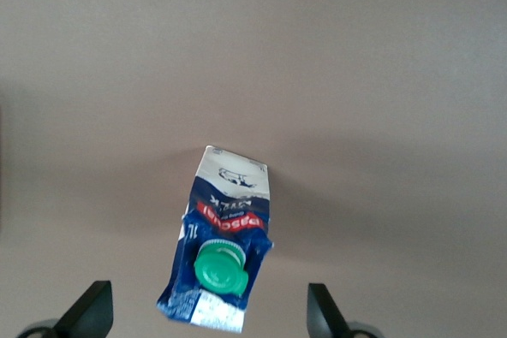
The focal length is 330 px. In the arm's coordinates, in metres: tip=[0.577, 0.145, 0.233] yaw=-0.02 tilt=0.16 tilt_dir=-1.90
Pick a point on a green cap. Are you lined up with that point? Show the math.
Green cap: pixel (220, 261)
Spot straight below the gripper: (220, 244)
Offset right in the picture ≈ 0.001 m
Offset up in the picture ≈ -0.006 m
Picture right, in the arm's axes = (cos(yaw), sin(yaw)) = (cos(-0.02), sin(-0.02)) = (1.000, -0.020)
Picture up, in the arm's axes = (-sin(yaw), cos(yaw)) = (0.020, 1.000)
Move = offset right · picture right + offset up · picture up = 0.001 · (1.000, -0.020) + (-0.006) · (0.020, 1.000) = (0.001, -0.006) m
Target = tip + move = (0.577, 0.145) + (0.001, -0.006) = (0.578, 0.139) m
Length of the move = √(0.001² + (-0.006)²) = 0.006 m
Lined up (within 0.02 m)? 0.006 < 0.02, so yes
